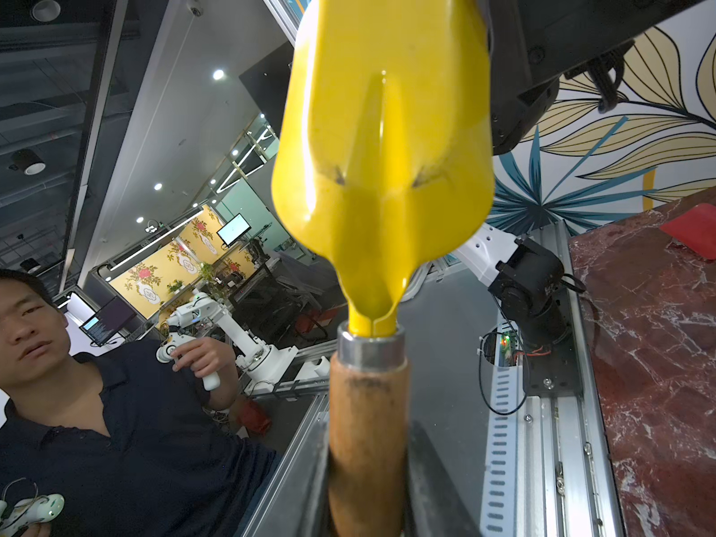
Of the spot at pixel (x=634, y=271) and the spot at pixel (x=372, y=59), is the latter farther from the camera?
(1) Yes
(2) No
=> 2
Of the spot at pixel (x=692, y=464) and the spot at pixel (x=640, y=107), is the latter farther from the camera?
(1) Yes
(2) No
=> 1
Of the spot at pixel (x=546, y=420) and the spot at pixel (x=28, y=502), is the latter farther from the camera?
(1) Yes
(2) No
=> 1
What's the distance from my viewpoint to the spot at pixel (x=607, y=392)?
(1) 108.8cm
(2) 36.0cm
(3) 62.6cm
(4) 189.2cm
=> 2
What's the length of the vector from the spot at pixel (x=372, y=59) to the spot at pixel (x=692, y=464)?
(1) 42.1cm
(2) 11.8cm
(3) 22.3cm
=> 1
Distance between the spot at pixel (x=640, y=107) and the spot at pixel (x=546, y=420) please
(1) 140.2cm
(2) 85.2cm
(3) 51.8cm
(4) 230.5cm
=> 3
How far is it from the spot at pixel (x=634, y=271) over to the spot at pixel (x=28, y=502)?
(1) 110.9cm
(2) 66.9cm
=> 1
